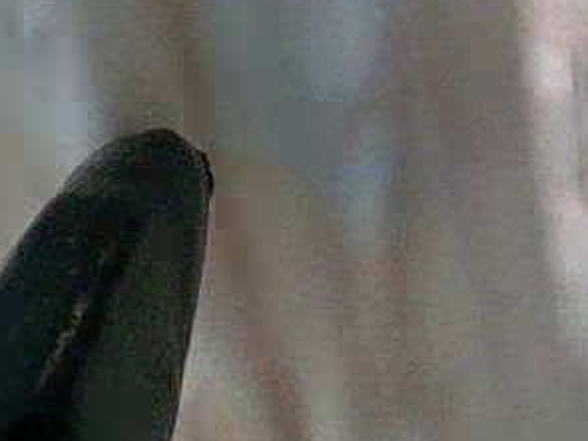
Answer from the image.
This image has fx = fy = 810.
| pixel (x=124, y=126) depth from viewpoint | 9.6cm |
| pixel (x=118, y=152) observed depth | 9.2cm |
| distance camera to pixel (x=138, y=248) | 7.7cm |
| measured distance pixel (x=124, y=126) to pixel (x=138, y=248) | 2.3cm |
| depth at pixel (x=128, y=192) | 8.3cm |
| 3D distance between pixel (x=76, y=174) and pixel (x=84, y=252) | 2.0cm |
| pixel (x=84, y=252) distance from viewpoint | 7.3cm |
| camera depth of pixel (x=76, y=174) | 9.1cm |
